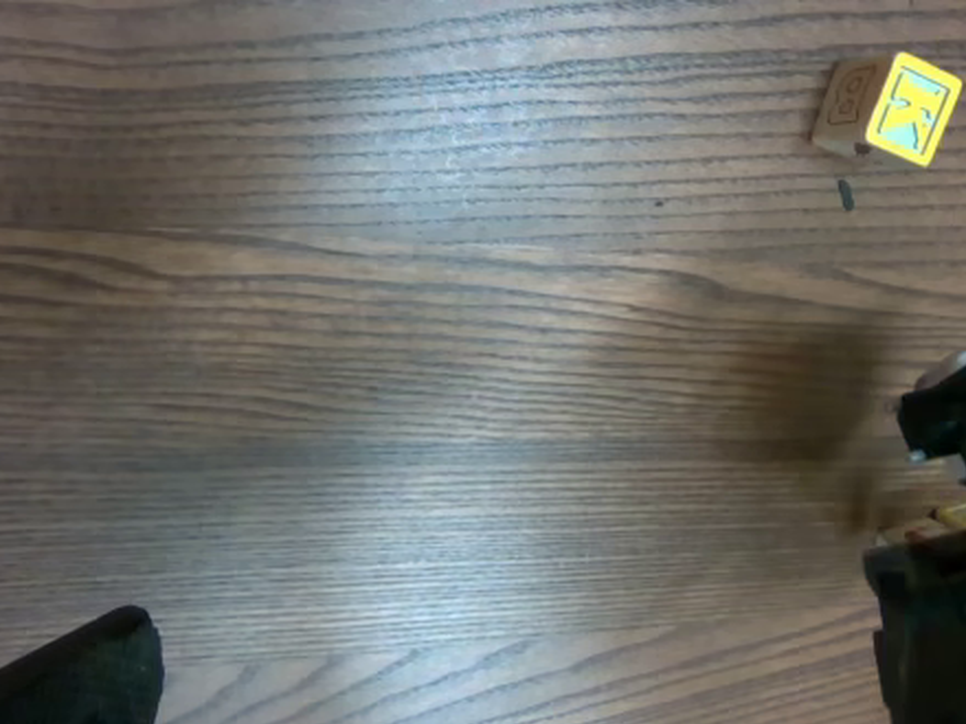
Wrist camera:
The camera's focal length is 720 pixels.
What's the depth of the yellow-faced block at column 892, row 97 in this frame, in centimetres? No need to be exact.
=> About 23 cm.
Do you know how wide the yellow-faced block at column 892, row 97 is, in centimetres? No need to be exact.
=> Roughly 4 cm.
